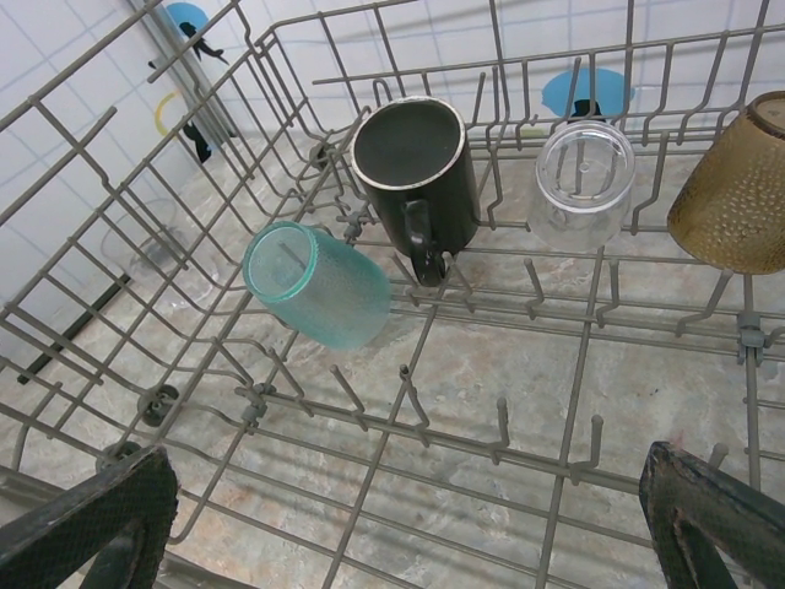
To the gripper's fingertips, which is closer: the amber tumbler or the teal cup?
The teal cup.
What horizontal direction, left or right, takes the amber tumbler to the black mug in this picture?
Left.
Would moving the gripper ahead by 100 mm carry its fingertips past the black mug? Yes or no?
No.
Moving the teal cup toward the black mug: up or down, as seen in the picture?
Up.
